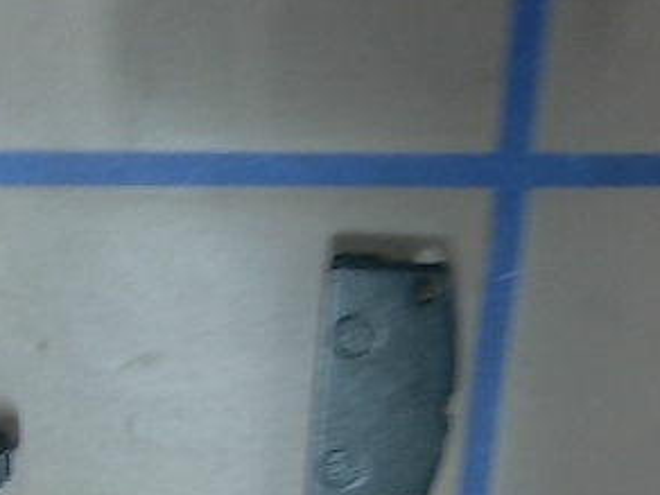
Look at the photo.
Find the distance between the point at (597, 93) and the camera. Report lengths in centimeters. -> Looks like 28.5 cm.
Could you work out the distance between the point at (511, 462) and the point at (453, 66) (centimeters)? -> I get 12.8 cm.
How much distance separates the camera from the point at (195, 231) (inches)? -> Estimated at 11.5 in.
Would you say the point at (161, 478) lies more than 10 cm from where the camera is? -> yes
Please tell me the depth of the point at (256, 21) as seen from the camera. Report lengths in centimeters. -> Depth: 27.0 cm.
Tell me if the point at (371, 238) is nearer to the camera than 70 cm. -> yes
